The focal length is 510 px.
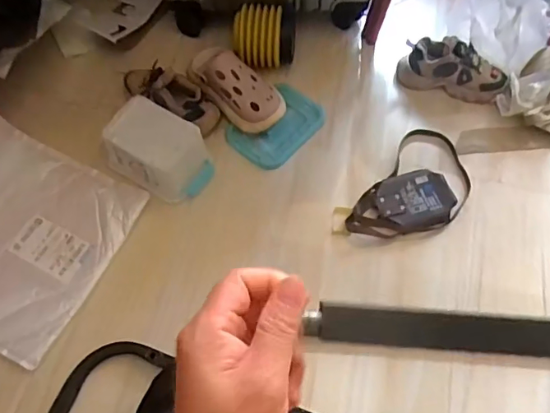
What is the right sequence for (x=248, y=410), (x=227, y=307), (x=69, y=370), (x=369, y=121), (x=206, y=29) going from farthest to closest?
(x=206, y=29) > (x=369, y=121) > (x=69, y=370) > (x=227, y=307) > (x=248, y=410)

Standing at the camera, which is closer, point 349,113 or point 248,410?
point 248,410

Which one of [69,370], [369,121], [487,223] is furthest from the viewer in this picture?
[369,121]

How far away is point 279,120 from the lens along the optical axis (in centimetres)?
95.0

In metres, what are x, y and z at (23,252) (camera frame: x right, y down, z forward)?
(-0.418, 0.077, 0.847)

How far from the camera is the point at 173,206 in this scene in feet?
2.89

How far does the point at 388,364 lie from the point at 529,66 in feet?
2.08

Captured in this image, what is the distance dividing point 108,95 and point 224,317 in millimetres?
817

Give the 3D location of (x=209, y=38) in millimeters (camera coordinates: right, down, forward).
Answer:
(-140, -357, 1081)

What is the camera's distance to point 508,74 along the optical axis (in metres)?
0.95

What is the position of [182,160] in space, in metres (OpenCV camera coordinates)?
(-0.154, -0.076, 0.850)

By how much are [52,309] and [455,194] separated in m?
0.69

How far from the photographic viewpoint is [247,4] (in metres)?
0.97

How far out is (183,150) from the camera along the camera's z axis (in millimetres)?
849

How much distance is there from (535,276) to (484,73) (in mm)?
394

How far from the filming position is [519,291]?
32.26 inches

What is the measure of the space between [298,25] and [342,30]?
0.309 ft

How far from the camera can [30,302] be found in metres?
0.81

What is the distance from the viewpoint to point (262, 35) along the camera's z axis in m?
0.96

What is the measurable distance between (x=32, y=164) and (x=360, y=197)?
1.924 feet

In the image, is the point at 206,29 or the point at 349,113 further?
the point at 206,29

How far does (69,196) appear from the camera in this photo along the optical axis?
0.89 m

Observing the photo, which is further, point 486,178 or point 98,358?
point 486,178
